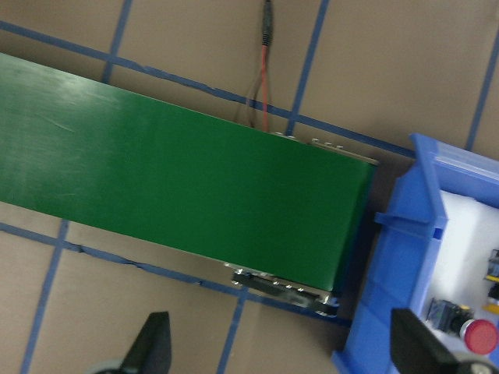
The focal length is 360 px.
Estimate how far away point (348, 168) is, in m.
0.40
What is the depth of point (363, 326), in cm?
43.7
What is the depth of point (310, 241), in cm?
39.9
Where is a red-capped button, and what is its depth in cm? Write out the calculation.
Pixel: (480, 335)
Endpoints: (481, 319), (481, 354)
Size in the image = 354 - 319 = 35 px
Physical size ≈ 3.6 cm
Distance = focal length × physical size / size in the image = 360 × 3.6 / 35 = 37.0 cm
